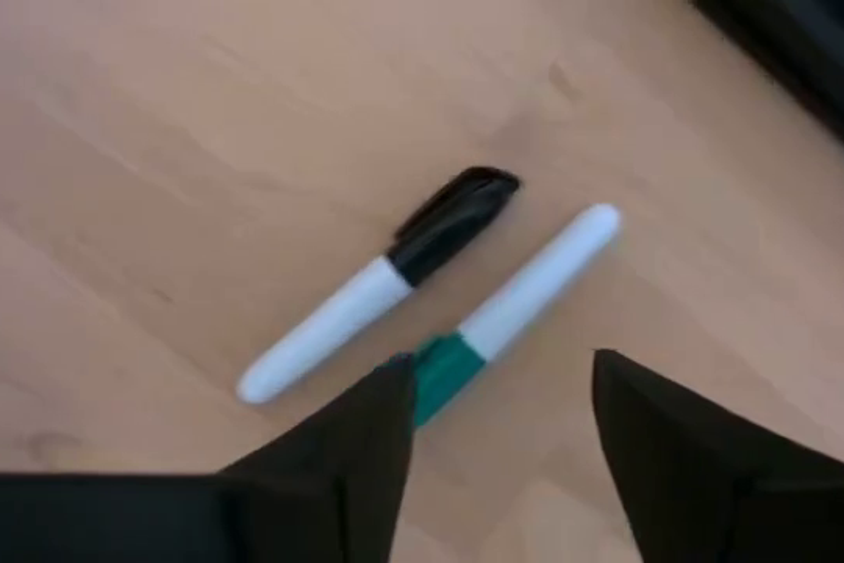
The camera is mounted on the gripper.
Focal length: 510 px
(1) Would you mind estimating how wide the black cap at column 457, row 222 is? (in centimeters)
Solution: 1.6 cm, roughly.
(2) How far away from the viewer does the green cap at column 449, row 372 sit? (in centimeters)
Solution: It's about 13.5 cm away.
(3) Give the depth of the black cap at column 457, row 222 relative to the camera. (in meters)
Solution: 0.132 m.
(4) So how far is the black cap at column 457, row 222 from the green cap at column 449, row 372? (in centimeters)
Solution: Approximately 4.0 cm.
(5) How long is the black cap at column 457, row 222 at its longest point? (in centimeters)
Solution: Maybe 3.8 cm.
